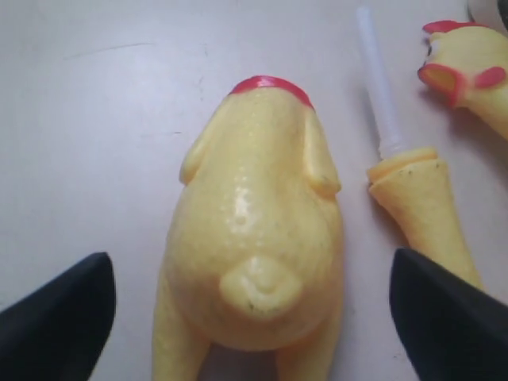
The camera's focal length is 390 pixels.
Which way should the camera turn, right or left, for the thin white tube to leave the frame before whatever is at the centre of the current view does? left
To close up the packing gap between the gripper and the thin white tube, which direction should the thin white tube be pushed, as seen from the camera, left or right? left
